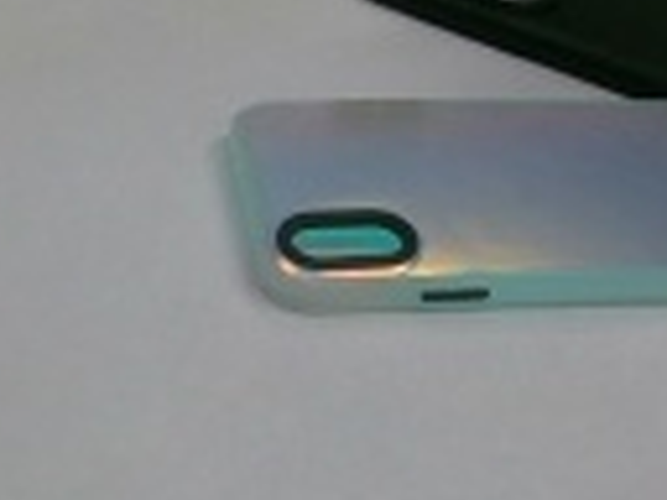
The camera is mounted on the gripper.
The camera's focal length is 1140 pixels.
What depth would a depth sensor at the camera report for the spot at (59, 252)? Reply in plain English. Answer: The camera is 27 cm from the spot at (59, 252).
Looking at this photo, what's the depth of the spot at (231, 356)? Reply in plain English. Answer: Roughly 25 cm.
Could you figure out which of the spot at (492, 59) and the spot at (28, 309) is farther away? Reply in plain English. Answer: Looks like the spot at (492, 59).
